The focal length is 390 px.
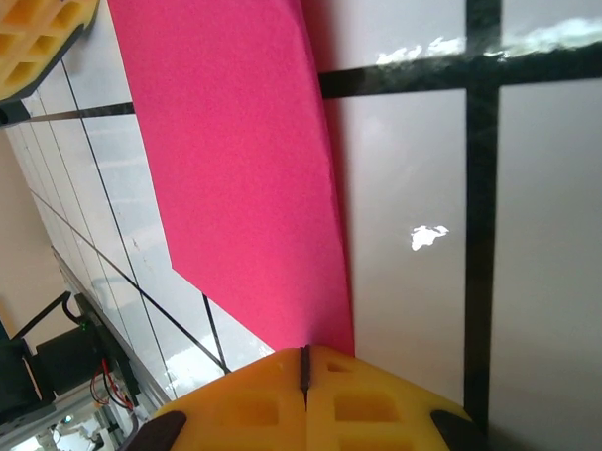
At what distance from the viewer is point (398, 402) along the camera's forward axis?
0.067 metres

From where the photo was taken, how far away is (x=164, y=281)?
17.9 centimetres

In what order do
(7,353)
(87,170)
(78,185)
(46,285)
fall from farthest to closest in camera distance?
(46,285)
(7,353)
(78,185)
(87,170)

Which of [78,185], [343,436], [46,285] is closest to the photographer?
[343,436]

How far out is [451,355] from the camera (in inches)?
2.44

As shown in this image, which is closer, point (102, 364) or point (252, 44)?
point (252, 44)

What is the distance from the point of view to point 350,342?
80 mm

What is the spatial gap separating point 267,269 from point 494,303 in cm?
5.4

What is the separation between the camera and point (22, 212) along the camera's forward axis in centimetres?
63.4

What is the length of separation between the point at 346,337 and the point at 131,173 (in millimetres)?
120

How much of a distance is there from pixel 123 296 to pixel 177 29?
239mm

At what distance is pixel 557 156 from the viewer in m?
0.041

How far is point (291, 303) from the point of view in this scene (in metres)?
0.092

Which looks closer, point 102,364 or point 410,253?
point 410,253

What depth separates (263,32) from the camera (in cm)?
6.5

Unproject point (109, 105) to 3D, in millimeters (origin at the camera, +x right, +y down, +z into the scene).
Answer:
(-74, -46, 150)

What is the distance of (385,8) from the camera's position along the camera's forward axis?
0.050m

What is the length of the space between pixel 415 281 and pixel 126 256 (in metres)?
0.201

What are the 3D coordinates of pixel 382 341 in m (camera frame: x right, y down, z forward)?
(0.015, 0.022, 0.074)

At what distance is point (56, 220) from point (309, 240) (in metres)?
0.488

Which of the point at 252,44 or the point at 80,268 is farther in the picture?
the point at 80,268

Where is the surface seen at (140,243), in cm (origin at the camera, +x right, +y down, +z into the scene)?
(-7.8, 0.9, 18.9)

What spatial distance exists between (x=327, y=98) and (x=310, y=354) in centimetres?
5.3
